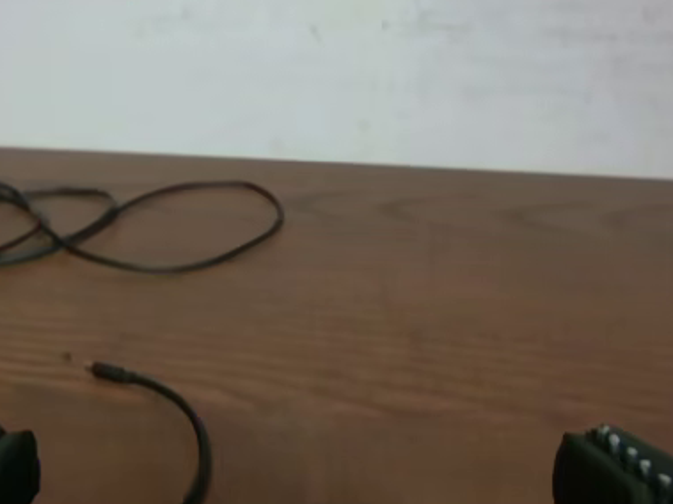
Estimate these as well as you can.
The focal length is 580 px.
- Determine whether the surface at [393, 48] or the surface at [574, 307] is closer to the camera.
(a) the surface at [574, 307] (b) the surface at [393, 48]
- a
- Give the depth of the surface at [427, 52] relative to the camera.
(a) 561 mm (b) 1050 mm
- a
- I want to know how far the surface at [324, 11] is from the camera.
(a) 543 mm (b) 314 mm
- a
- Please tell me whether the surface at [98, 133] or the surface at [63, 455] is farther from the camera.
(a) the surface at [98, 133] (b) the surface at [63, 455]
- a
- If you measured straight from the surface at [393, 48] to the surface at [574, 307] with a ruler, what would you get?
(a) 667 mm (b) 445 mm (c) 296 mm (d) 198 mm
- c
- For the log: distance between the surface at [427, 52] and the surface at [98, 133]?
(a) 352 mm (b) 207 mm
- a
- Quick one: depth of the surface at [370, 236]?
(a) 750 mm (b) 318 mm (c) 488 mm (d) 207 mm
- c
